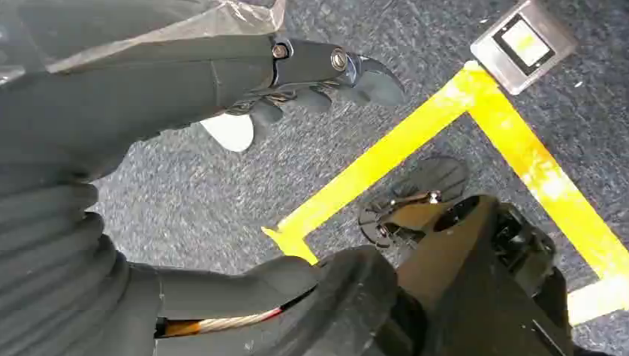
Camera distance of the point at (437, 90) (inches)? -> 24.2 inches.
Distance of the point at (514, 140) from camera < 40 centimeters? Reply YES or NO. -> NO.
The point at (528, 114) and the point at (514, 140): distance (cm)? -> 5.0 centimeters.
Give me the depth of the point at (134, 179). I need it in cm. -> 91.4 centimeters.
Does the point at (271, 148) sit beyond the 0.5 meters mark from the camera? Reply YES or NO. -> YES.
